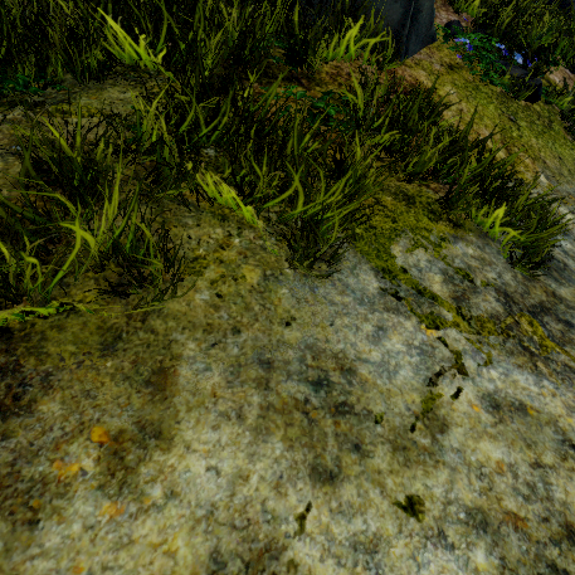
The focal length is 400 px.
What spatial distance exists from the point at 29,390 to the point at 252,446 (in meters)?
0.56

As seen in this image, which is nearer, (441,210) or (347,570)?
(347,570)

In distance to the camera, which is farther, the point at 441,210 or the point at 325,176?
the point at 441,210

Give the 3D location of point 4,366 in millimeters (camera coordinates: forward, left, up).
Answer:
(1094, 702, -197)

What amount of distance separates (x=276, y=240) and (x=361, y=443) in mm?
811

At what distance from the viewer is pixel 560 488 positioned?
1.06 metres

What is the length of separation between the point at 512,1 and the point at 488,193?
4.32 metres

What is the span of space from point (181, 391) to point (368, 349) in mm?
584

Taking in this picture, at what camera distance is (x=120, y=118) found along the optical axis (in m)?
1.94

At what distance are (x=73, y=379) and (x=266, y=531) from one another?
0.61m

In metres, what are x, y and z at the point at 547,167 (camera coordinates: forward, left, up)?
(3.20, -2.23, 1.02)

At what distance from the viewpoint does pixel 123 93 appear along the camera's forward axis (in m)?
2.13

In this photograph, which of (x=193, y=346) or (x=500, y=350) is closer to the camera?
(x=193, y=346)

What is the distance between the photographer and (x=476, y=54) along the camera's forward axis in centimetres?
406

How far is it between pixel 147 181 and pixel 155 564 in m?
1.31

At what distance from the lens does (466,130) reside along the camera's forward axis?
7.31ft

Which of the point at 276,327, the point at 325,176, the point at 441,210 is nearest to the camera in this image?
the point at 276,327

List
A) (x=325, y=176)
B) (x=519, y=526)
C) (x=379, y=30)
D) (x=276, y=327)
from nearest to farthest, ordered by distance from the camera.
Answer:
(x=519, y=526) → (x=276, y=327) → (x=325, y=176) → (x=379, y=30)

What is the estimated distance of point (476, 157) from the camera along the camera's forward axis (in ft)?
8.00

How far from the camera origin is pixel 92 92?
2.10 meters

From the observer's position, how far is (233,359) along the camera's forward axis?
47.1 inches

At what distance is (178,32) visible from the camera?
208 centimetres

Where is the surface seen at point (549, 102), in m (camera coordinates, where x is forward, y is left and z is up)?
(4.02, -2.83, 1.99)
